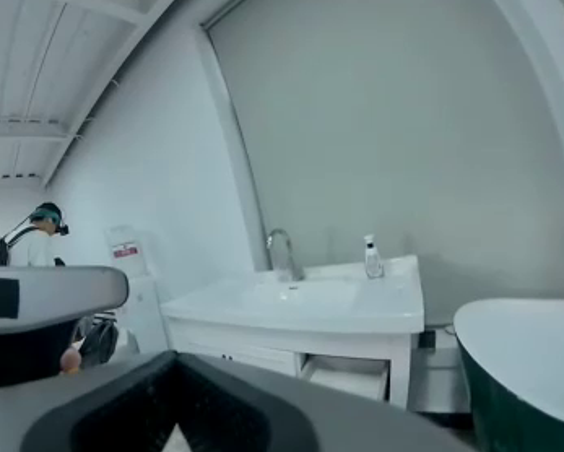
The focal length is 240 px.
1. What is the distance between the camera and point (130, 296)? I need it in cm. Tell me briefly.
In this image, the depth of point (130, 296) is roughly 152 cm.
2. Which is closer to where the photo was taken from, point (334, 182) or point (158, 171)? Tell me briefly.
Of point (334, 182) and point (158, 171), the lower depth value goes to point (334, 182).
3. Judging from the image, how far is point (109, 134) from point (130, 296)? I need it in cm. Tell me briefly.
The distance of point (109, 134) from point (130, 296) is about 156 cm.
